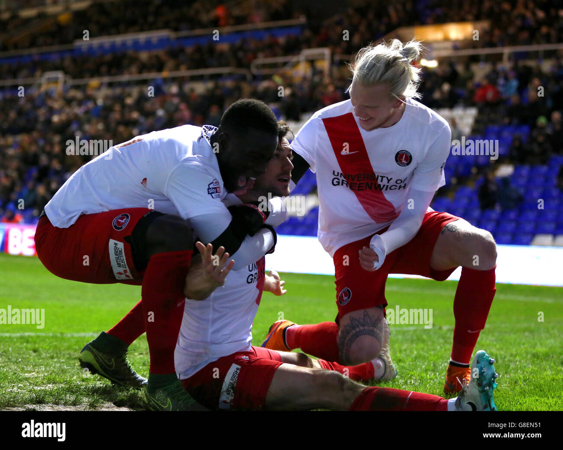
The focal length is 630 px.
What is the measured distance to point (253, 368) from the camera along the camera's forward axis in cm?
319

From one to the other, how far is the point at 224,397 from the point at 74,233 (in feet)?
4.04

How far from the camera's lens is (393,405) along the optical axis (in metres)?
2.89

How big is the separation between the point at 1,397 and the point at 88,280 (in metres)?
0.79

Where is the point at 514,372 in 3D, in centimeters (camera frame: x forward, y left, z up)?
(476, -175, -110)

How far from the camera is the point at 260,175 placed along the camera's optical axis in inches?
135

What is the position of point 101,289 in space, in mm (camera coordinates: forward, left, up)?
(10930, 3100, -1112)

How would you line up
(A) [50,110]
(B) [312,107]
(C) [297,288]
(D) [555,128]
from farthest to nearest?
(A) [50,110], (B) [312,107], (D) [555,128], (C) [297,288]

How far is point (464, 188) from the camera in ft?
50.2

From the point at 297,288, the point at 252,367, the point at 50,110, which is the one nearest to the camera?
the point at 252,367

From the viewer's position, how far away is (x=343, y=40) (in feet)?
71.2

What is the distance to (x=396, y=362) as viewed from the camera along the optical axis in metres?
5.21

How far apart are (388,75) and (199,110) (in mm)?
17404

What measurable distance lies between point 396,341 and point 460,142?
33.4 ft

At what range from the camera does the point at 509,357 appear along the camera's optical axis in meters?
5.36

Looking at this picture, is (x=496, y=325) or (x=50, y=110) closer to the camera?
(x=496, y=325)

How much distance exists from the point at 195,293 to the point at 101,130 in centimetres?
2081

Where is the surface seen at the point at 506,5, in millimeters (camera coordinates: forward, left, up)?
(19719, -6980, 6825)

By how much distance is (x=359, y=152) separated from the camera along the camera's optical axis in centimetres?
434

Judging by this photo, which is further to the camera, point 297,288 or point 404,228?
point 297,288

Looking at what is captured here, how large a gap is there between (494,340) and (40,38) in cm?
3143

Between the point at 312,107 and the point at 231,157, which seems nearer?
the point at 231,157

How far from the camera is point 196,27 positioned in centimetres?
2769
